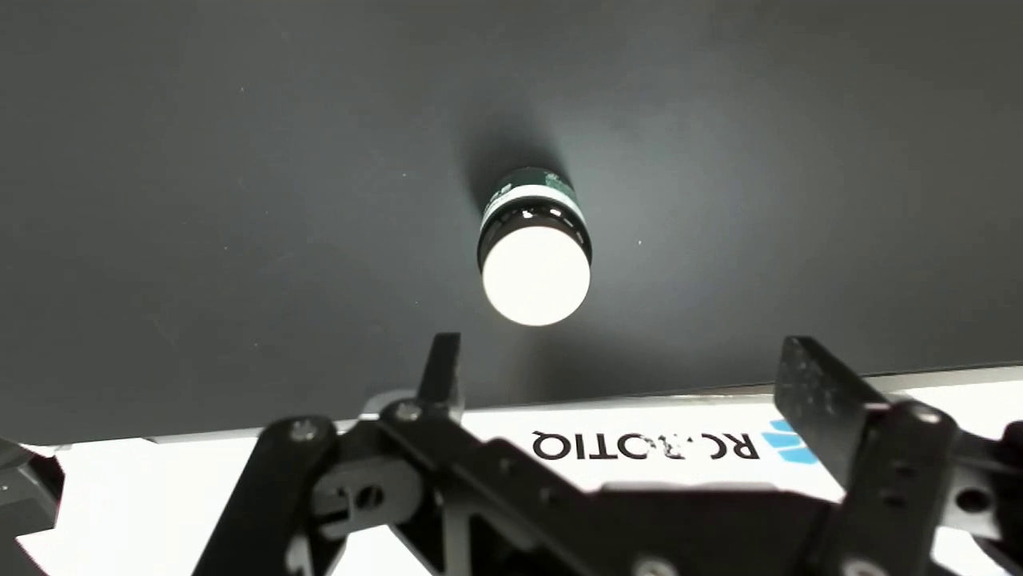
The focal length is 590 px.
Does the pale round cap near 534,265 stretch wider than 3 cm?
yes

